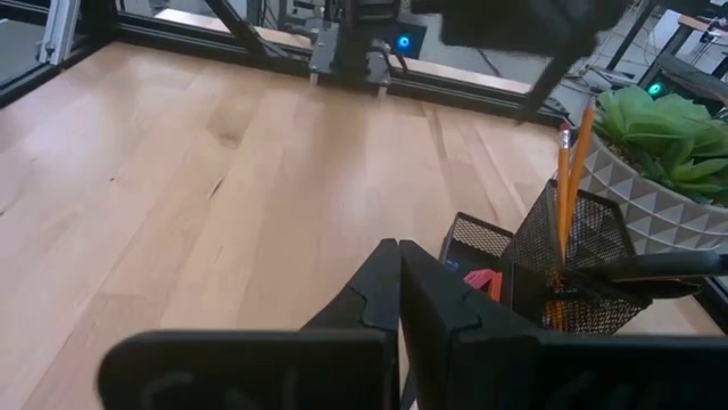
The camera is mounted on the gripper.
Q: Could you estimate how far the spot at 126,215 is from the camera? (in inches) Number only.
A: 11.7
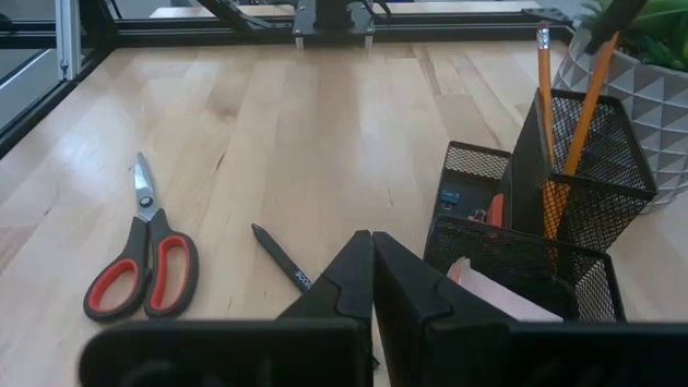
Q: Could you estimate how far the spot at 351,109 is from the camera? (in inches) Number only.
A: 16.5
